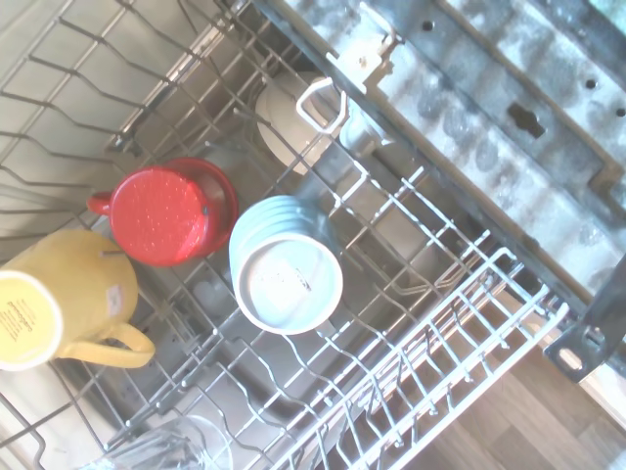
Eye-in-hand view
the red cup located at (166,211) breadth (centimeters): 7.7
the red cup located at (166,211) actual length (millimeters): 111
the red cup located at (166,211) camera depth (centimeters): 45.1
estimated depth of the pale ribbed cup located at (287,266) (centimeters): 40.2
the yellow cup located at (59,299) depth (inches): 17.4
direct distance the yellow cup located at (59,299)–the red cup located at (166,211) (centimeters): 10.3
